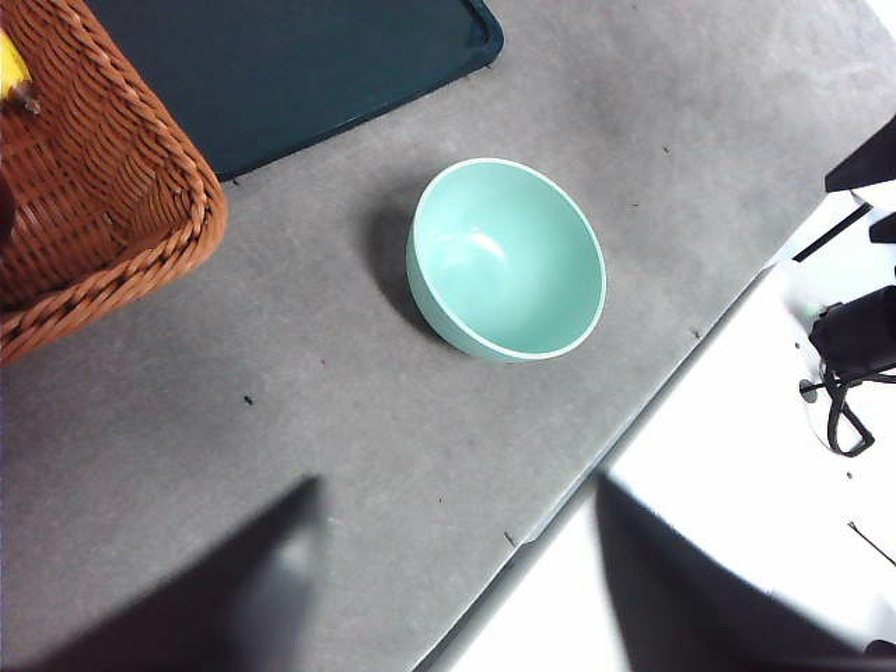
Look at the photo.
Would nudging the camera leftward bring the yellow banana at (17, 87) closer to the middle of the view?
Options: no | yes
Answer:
yes
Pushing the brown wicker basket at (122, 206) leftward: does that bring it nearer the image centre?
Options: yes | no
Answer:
no
